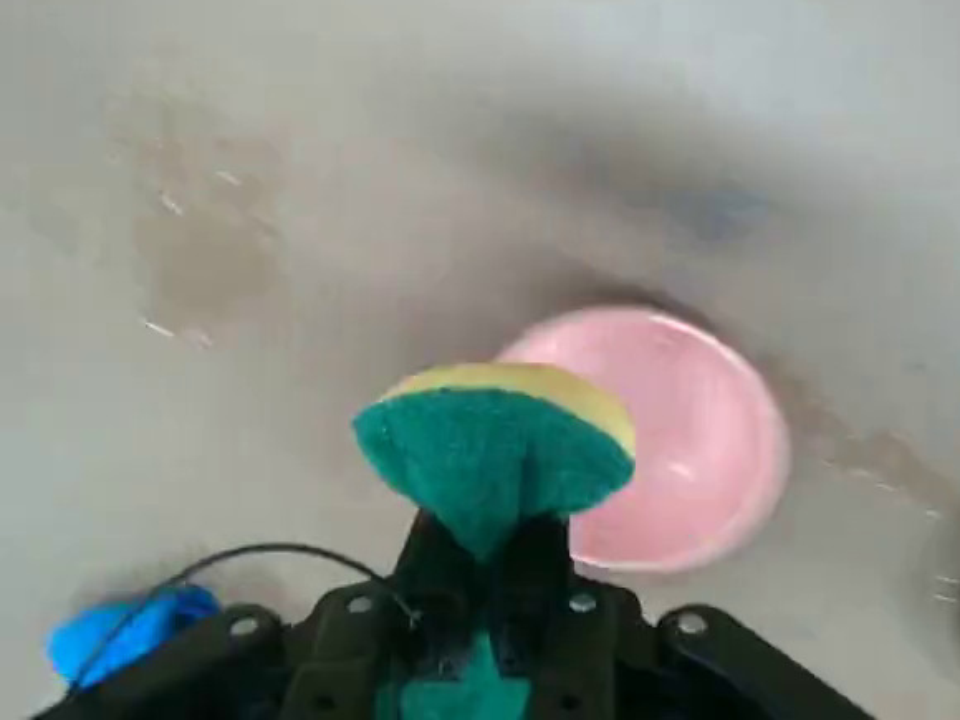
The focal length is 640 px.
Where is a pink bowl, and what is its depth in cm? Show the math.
Position in the image: (707, 480)
Endpoints: (611, 306), (704, 561)
Size in the image = √((704 − 611)² + (561 − 306)²) = 271 px
Actual size ≈ 12.9 cm
Distance = focal length × actual size ÷ size in the image = 640 × 12.9 ÷ 271 = 30.5 cm
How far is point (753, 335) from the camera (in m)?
0.317
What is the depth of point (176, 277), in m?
0.365
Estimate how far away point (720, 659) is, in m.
0.091
